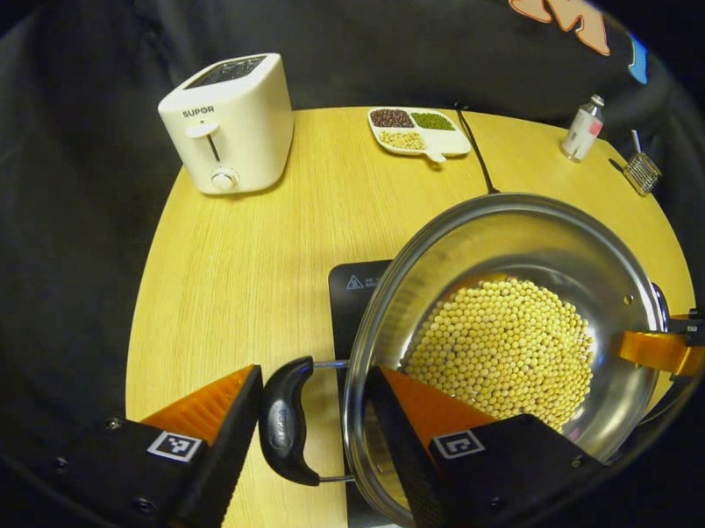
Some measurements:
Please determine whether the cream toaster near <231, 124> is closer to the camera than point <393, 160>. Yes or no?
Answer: Yes
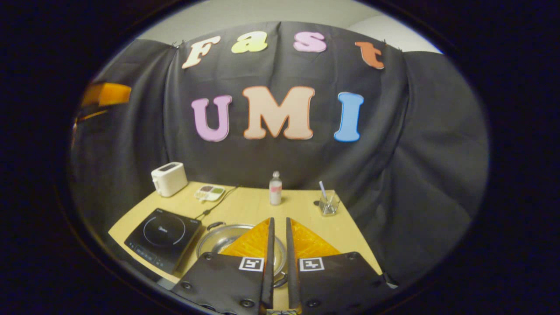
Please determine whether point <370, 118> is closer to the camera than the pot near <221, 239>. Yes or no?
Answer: No
